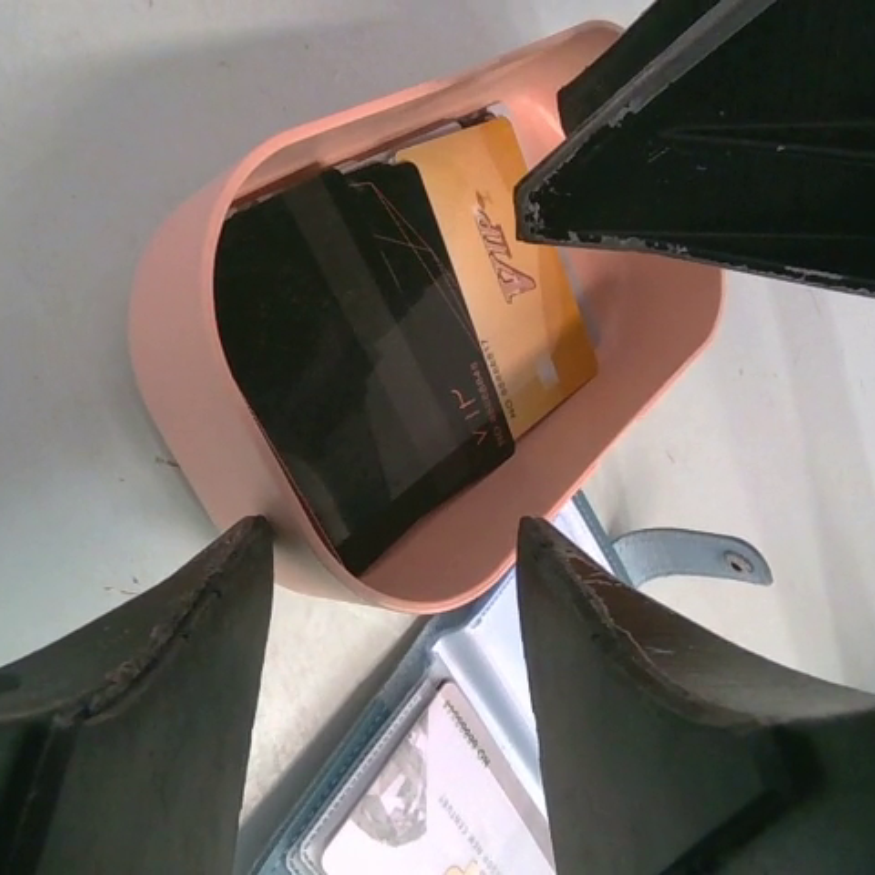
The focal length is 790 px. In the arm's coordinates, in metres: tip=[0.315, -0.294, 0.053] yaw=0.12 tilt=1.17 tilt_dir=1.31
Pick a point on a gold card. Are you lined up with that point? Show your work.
Gold card: pixel (527, 301)
Going straight down, the gripper lands at: (266, 538)
Gap right in the image: about 0.081 m
Gap up in the image: about 0.072 m
Image right, in the arm's axes = (cos(yaw), sin(yaw)) = (cos(0.12), sin(0.12)) = (0.993, 0.120)
Image up, in the arm's axes = (-sin(yaw), cos(yaw)) = (-0.120, 0.993)
Move = gap right * image right + gap up * image up = 0.081 * (0.993, 0.120) + 0.072 * (-0.120, 0.993) = (0.072, 0.081) m
Target = tip + move = (0.315, -0.294) + (0.072, 0.081) = (0.387, -0.213) m
Distance to move = sqrt(0.072^2 + 0.081^2) = 0.108 m
Lined up (within 0.02 m)? 0.108 >= 0.02, so no
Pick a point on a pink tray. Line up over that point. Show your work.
Pink tray: pixel (172, 329)
Going straight down, the gripper lands at: (266, 538)
Gap right in the image: about -0.038 m
Gap up in the image: about 0.038 m
Image right, in the arm's axes = (cos(yaw), sin(yaw)) = (cos(0.12), sin(0.12)) = (0.993, 0.120)
Image up, in the arm's axes = (-sin(yaw), cos(yaw)) = (-0.120, 0.993)
Move = gap right * image right + gap up * image up = -0.038 * (0.993, 0.120) + 0.038 * (-0.120, 0.993) = (-0.042, 0.033) m
Target = tip + move = (0.315, -0.294) + (-0.042, 0.033) = (0.273, -0.261) m
Distance to move = sqrt((-0.042)^2 + 0.033^2) = 0.053 m
Lined up before the move (within 0.02 m)? 0.053 >= 0.02, so no
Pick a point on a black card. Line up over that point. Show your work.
Black card: pixel (363, 365)
Going straight down, the gripper lands at: (266, 538)
Gap right in the image: about 0.018 m
Gap up in the image: about 0.042 m
Image right, in the arm's axes = (cos(yaw), sin(yaw)) = (cos(0.12), sin(0.12)) = (0.993, 0.120)
Image up, in the arm's axes = (-sin(yaw), cos(yaw)) = (-0.120, 0.993)
Move = gap right * image right + gap up * image up = 0.018 * (0.993, 0.120) + 0.042 * (-0.120, 0.993) = (0.013, 0.044) m
Target = tip + move = (0.315, -0.294) + (0.013, 0.044) = (0.328, -0.250) m
Distance to move = sqrt(0.013^2 + 0.044^2) = 0.046 m
Lined up before the move (within 0.02 m)? 0.046 >= 0.02, so no
